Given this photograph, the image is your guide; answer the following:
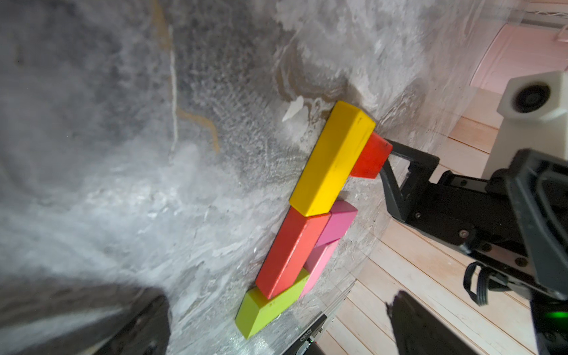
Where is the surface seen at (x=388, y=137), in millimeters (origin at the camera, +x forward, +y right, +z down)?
(207, 96, -35)

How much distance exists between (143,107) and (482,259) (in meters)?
0.232

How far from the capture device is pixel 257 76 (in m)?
0.073

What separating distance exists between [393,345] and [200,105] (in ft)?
2.731

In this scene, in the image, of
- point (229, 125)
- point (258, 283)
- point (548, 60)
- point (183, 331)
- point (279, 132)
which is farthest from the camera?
point (548, 60)

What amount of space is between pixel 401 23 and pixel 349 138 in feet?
0.221

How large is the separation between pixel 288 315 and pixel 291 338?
0.438ft

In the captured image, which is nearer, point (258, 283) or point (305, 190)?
point (305, 190)

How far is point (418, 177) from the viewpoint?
0.683ft

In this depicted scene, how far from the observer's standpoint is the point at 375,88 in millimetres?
138

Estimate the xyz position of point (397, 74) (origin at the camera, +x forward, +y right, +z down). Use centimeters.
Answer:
(15.2, 7.7, -6.5)

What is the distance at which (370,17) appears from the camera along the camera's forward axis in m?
0.100

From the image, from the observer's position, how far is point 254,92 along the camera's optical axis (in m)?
0.075

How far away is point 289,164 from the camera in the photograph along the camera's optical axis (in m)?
0.112

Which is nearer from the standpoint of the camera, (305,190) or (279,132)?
(279,132)

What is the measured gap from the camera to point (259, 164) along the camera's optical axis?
0.096 meters

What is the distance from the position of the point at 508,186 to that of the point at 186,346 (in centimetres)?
18.4

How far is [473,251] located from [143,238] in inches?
8.70

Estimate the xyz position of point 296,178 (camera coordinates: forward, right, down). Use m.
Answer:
(0.124, 0.007, 0.001)

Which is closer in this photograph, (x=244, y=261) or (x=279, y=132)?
(x=279, y=132)

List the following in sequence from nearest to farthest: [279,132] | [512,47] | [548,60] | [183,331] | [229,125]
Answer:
[229,125] → [279,132] → [183,331] → [548,60] → [512,47]

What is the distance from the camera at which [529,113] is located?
167 millimetres

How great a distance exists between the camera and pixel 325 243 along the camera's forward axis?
0.184m
